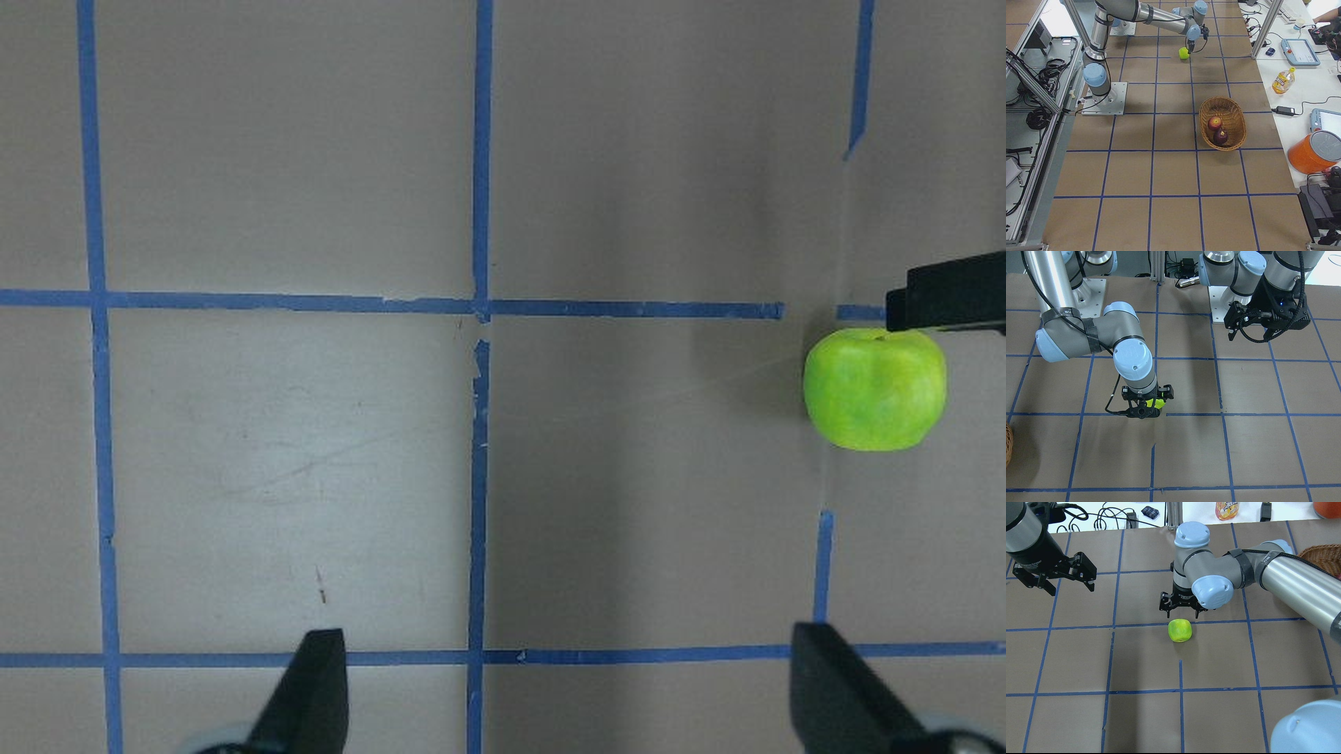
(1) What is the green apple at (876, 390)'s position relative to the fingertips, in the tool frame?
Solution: Right by 196 mm, up by 22 mm, forward by 261 mm
